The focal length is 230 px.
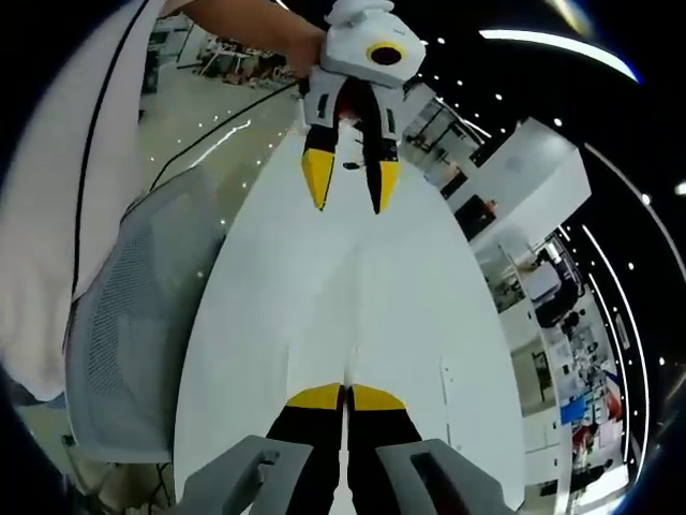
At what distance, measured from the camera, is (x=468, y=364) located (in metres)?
0.610

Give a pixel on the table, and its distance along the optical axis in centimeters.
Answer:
(418,279), 70.0 centimeters

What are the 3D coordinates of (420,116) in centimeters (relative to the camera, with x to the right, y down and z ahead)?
(200.9, -417.5, 463.7)

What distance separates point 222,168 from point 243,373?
2.293 m

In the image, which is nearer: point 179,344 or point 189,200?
point 179,344

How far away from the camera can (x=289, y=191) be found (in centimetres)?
60.1

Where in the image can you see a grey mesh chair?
(129,322)

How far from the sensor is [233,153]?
6.889 feet

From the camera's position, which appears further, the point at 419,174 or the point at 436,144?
the point at 436,144

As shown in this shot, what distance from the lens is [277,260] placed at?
0.453 meters

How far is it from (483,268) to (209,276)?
3144mm

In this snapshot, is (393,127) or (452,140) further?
(452,140)

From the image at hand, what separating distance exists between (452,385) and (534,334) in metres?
1.988

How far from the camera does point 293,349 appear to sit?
0.367m

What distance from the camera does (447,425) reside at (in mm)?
435

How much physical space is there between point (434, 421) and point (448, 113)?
653.0cm

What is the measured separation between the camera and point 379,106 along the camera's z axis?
163 millimetres

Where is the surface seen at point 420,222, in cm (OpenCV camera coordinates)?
(35.3, -24.2, 98.6)

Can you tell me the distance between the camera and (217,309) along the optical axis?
330 millimetres
